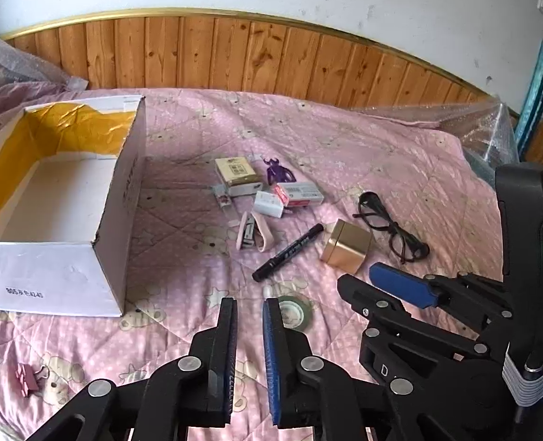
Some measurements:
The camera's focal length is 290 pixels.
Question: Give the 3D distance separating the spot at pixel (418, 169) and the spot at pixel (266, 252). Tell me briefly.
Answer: About 48.2 centimeters.

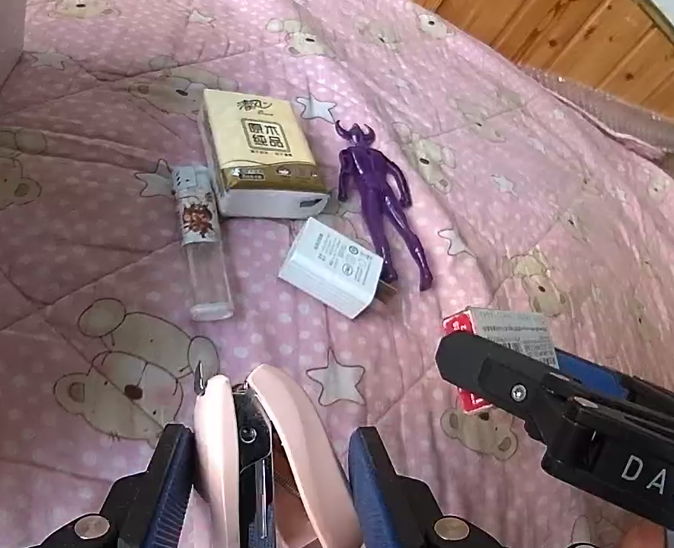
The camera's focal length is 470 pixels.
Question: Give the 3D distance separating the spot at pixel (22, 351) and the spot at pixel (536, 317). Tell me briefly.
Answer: About 21.5 centimeters.

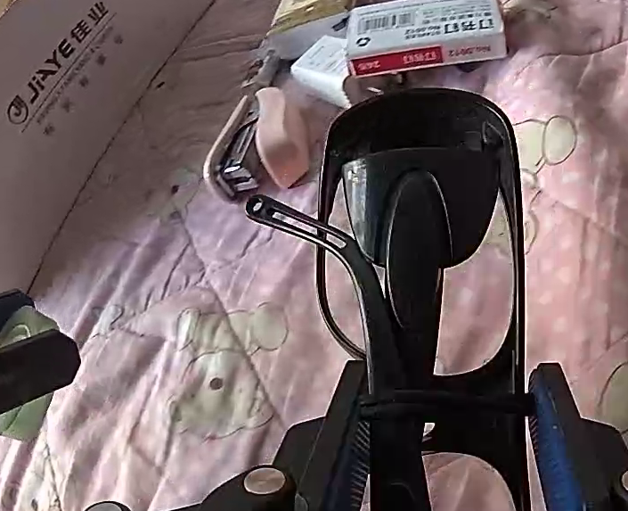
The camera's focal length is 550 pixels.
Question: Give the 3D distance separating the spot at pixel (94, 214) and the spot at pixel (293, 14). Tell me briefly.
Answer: About 16.9 centimeters.

